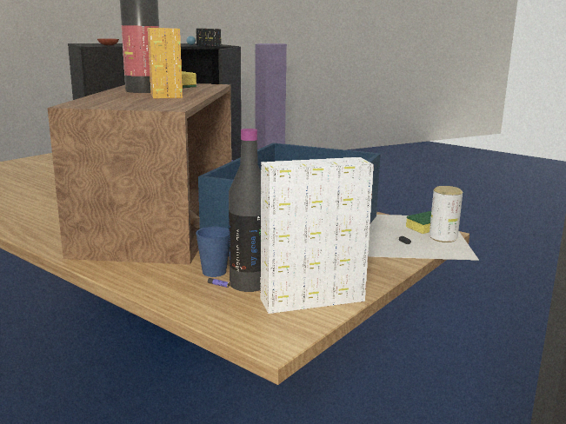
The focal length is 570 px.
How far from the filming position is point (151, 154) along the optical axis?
113.2 centimetres

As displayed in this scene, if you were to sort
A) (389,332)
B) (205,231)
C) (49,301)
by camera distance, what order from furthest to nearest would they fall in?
(49,301), (389,332), (205,231)

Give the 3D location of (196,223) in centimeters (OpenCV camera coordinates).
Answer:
(-20.5, 2.8, 136.1)

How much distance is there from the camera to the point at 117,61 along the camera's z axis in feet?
8.05

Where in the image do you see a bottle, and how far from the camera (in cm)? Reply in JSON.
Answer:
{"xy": [137, 24], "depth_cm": 132.7}

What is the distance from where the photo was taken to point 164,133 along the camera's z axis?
1117 mm

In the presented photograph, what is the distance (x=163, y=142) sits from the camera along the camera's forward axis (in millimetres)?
1123

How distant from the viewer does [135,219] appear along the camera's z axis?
46.40 inches

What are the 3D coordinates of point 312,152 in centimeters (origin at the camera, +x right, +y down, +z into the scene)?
(7.9, -15.8, 152.0)

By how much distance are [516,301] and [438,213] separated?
57.68 inches

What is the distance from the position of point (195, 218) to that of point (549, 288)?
2.00 m

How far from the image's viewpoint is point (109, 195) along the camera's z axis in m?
1.17

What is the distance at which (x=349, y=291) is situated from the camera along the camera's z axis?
1.04 m

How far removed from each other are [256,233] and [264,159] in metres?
0.49

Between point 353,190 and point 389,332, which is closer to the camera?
point 353,190

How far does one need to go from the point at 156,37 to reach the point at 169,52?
0.04 metres

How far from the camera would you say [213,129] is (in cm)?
162.3

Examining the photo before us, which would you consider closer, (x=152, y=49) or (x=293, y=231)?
(x=293, y=231)

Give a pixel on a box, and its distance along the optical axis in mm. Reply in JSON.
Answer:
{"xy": [314, 232], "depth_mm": 980}

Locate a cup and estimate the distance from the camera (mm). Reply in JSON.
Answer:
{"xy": [213, 250], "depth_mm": 1119}
